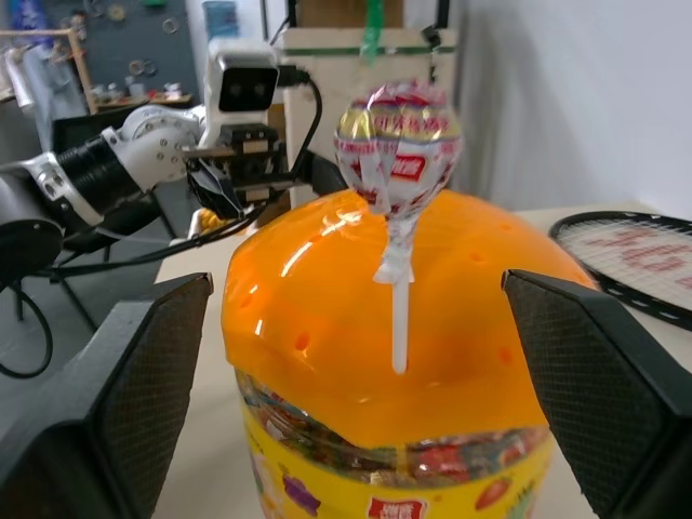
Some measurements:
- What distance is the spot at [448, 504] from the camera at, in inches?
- about 5.6in
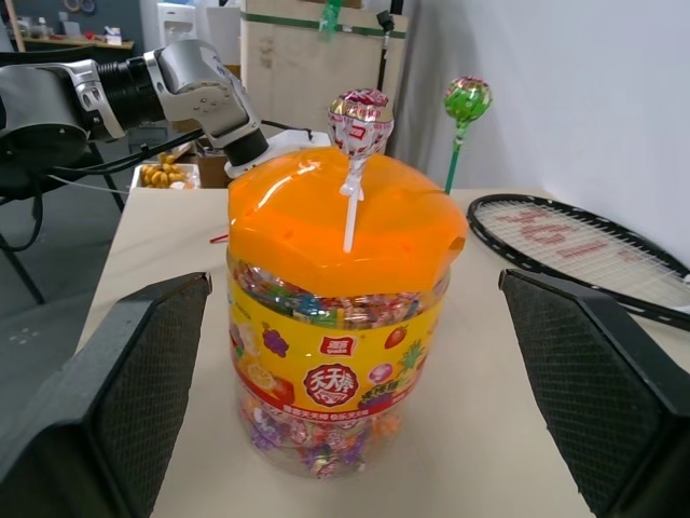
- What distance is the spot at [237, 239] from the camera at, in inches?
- about 9.0in
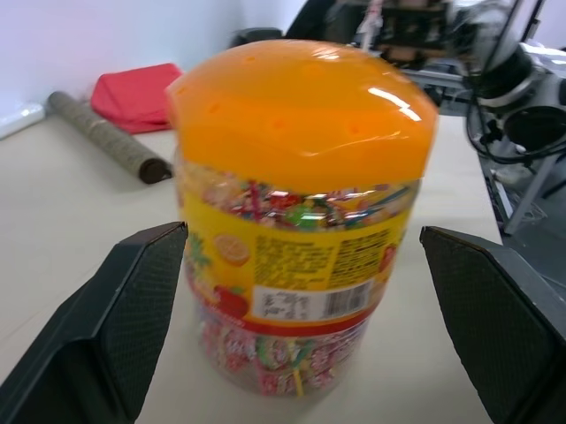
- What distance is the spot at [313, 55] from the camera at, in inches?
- about 5.7in
